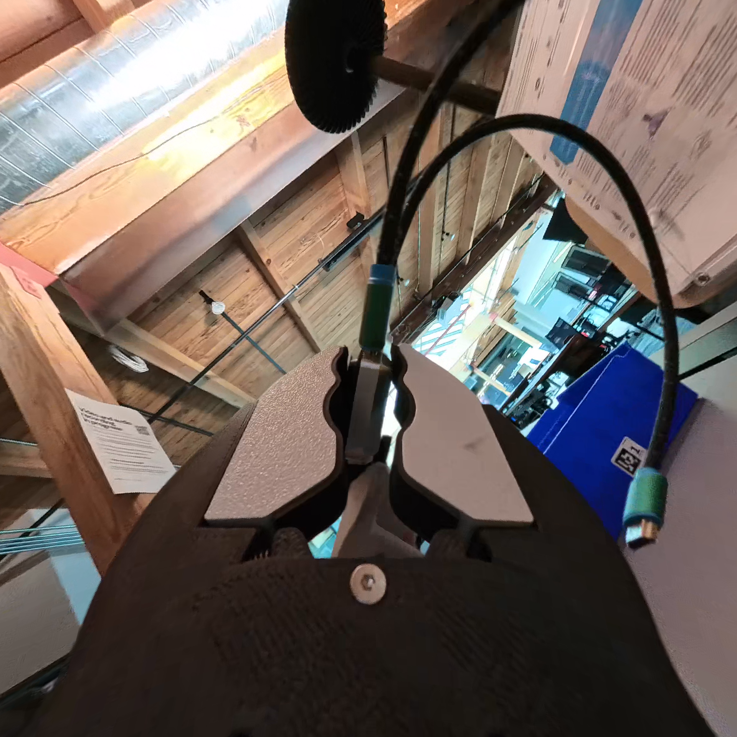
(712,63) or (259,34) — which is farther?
(259,34)

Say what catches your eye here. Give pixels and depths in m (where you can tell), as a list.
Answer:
- switch [365,402]: 0.117 m
- black cable [639,201]
- blue bin [610,430]: 0.372 m
- green-sleeved plug [375,307]: 0.119 m
- grey table [686,598]: 0.218 m
- loose teal HDMI plug [644,502]: 0.096 m

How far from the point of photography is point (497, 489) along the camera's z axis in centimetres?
6.9

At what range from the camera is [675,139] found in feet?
0.974

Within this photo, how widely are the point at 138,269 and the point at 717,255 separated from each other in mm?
1962

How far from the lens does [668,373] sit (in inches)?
5.50

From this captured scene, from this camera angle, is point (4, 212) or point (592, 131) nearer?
point (592, 131)

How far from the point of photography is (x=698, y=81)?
10.57 inches

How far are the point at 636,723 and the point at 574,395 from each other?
62.7 cm

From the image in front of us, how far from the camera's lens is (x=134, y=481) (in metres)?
0.885

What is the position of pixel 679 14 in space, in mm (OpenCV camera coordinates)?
(267, -304, 265)

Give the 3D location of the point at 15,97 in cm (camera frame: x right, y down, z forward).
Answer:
(-121.9, -93.5, 106.8)

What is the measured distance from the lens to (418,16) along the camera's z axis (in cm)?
210.4

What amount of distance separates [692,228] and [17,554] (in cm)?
463.0

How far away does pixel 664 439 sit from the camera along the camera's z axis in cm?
13.7

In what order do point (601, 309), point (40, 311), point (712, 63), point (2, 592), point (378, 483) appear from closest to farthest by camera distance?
1. point (378, 483)
2. point (712, 63)
3. point (40, 311)
4. point (2, 592)
5. point (601, 309)

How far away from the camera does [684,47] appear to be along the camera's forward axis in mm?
270

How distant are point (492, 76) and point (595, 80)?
194.45 inches
